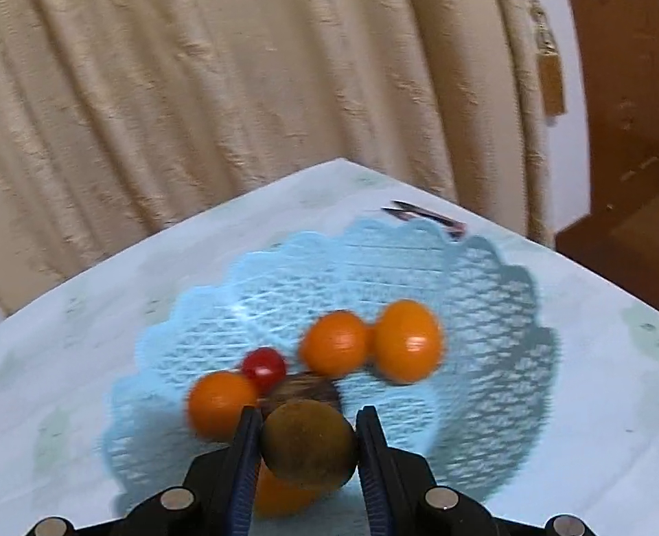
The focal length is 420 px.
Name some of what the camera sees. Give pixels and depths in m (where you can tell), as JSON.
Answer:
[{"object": "small brown-green round fruit", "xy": [307, 444], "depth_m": 0.102}, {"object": "red cherry tomato", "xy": [263, 364], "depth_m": 0.225}, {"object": "dark fruit", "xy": [305, 389]}, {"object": "blue lattice basket", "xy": [488, 305], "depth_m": 0.200}]

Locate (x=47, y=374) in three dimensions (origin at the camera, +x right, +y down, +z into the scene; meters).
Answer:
(-0.275, 0.097, 0.336)

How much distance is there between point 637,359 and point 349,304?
17.7 cm

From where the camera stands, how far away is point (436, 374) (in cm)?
21.0

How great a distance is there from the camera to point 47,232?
23.85 inches

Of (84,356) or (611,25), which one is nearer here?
(84,356)

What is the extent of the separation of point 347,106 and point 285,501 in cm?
69.3

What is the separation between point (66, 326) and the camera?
1.311ft

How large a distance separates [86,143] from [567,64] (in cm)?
126.6

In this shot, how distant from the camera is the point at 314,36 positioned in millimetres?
664

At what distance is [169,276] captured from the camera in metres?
0.41

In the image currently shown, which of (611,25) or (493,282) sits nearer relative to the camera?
(493,282)

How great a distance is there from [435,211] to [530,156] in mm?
636

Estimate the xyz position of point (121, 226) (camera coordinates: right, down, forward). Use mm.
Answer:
(-384, -85, 718)

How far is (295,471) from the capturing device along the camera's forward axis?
101 mm

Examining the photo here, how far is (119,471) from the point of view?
0.496ft

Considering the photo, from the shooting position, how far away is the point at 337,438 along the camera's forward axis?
0.10m

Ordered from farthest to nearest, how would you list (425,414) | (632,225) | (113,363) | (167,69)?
1. (632,225)
2. (167,69)
3. (113,363)
4. (425,414)
